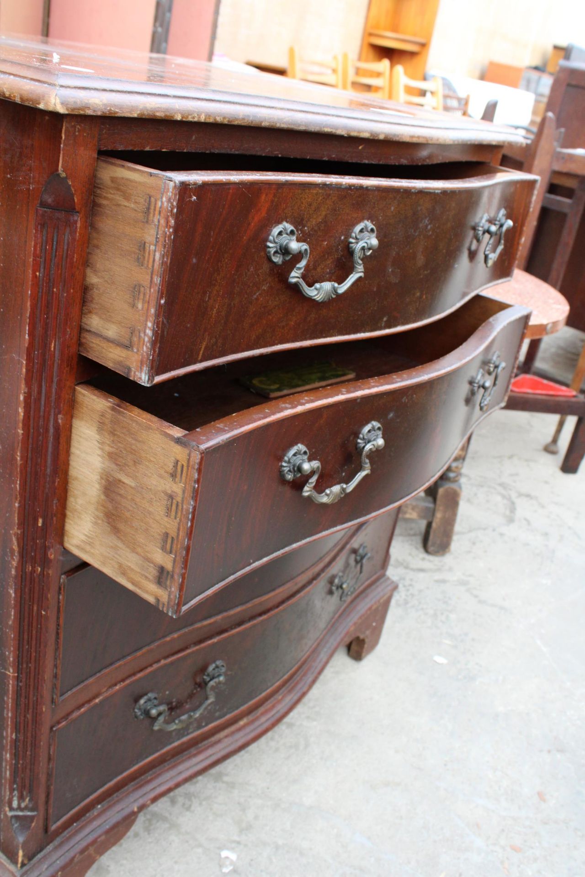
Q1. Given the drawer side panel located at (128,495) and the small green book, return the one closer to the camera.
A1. the drawer side panel

